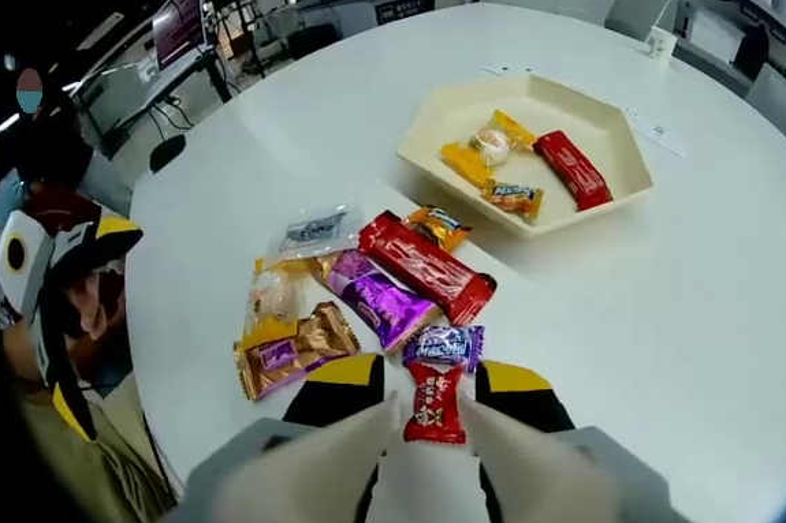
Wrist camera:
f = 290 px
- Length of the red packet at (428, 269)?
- 89 millimeters
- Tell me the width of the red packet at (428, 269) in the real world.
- 30 millimeters
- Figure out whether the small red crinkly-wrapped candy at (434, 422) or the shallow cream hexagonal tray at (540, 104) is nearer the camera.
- the small red crinkly-wrapped candy
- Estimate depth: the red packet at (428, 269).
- 166 millimeters
